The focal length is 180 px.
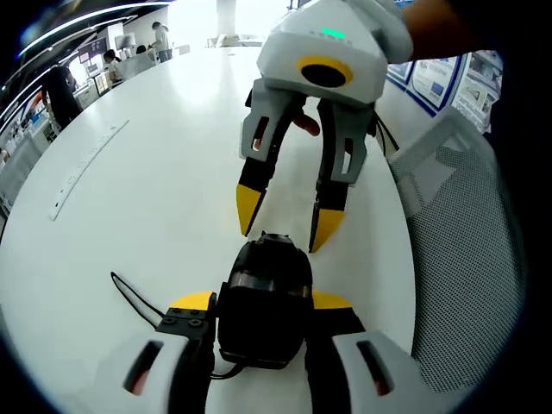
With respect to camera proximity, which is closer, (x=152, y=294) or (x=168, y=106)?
(x=152, y=294)

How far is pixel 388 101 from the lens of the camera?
181.2cm

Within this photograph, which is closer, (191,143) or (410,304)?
(410,304)

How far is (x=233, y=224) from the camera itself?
18.2 centimetres

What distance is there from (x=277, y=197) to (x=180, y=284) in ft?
0.448

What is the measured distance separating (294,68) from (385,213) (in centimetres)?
21.1

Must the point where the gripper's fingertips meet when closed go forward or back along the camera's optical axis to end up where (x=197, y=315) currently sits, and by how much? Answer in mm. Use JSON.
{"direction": "back", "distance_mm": 41}

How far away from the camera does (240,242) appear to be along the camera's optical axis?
0.564ft

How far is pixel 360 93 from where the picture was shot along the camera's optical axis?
0.254 feet

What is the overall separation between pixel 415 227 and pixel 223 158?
30.0 centimetres

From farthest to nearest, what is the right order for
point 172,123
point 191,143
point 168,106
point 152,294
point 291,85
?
point 168,106
point 172,123
point 191,143
point 152,294
point 291,85

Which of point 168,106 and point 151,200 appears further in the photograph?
point 168,106

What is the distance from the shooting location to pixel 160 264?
150 millimetres

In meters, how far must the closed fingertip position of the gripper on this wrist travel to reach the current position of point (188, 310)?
0.059

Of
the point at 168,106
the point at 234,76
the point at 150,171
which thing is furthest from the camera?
the point at 234,76

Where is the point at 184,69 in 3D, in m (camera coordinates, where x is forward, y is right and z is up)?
(0.578, -0.387, 0.645)

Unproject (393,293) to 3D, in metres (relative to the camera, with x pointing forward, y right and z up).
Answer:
(0.149, 0.137, -0.092)

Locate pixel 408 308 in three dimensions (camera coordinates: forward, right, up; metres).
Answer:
(0.138, 0.159, -0.112)

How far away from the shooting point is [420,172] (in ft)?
0.726

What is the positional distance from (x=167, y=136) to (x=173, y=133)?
0.013m

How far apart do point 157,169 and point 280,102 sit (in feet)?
0.641

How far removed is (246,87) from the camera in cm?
40.6

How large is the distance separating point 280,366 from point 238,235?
0.412ft

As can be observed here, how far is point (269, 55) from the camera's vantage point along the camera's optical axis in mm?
68

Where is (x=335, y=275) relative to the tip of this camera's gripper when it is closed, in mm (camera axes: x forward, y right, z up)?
(45, 61, -5)

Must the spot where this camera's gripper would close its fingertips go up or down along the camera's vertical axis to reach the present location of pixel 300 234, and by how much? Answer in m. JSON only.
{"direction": "up", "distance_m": 0.034}

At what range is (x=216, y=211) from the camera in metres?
0.189
